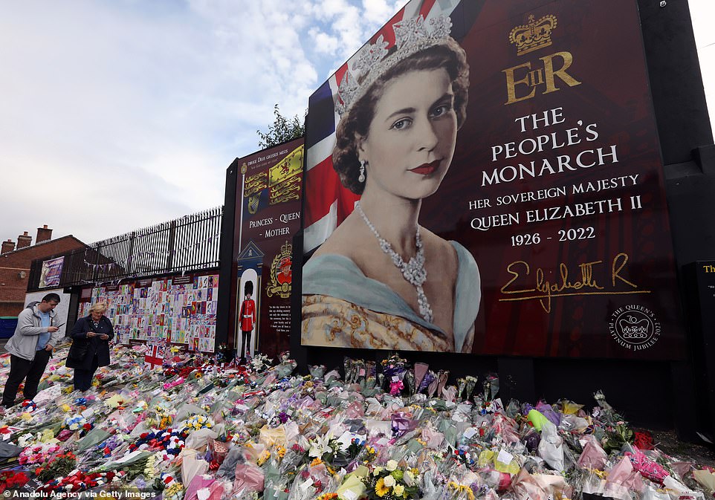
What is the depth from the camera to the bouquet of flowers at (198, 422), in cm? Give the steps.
Edges: (178, 426), (213, 421)
Actual size across the view: about 34.4 cm
Size in pixels = sqrt((213 - 178)^2 + (426 - 421)^2) = 35 px
Focal length: about 360 px
Distance from the camera = focal length * actual size / size in pixels = 360 * 34.4 / 35 = 353.8 cm
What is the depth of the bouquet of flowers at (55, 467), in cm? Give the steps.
Edges: (39, 480), (74, 454)
Actual size across the view: about 36.0 cm
Size in pixels = sqrt((74 - 39)^2 + (480 - 454)^2) = 44 px
Distance from the camera = focal length * actual size / size in pixels = 360 * 36.0 / 44 = 294.5 cm
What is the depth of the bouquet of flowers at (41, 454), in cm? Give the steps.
Edges: (19, 457), (58, 450)
Actual size across the view: about 37.5 cm
Size in pixels = sqrt((58 - 19)^2 + (457 - 450)^2) = 40 px
Distance from the camera = focal length * actual size / size in pixels = 360 * 37.5 / 40 = 337.5 cm
